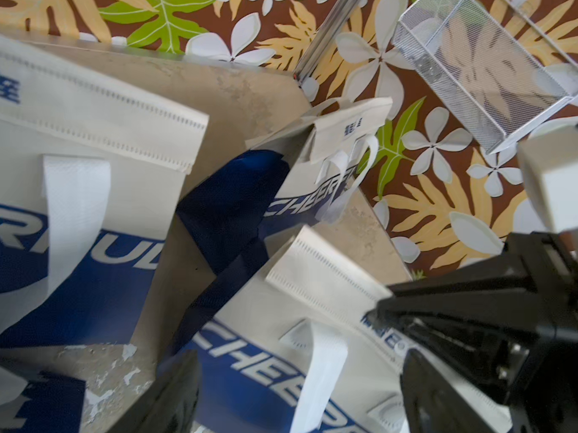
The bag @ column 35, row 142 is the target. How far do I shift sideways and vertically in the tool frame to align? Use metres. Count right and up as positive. [-0.124, 0.053]
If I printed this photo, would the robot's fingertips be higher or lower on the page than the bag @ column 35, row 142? lower
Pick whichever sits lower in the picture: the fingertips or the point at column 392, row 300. the fingertips
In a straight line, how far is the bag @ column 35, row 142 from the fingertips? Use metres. 0.151
